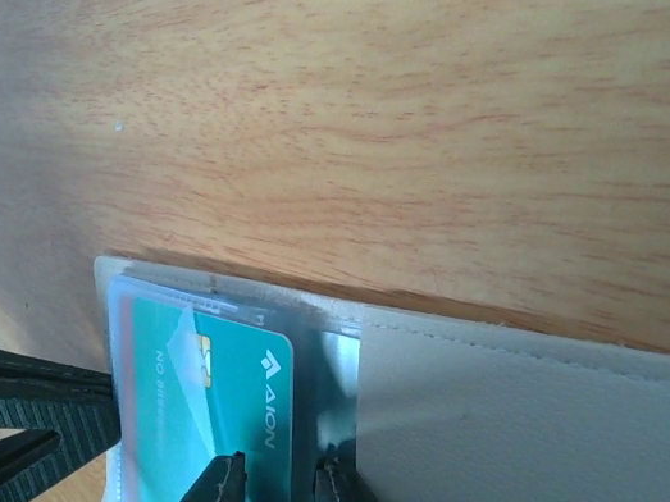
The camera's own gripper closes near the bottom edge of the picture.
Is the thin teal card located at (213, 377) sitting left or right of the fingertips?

left

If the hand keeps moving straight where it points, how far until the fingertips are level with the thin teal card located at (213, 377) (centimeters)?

1.6

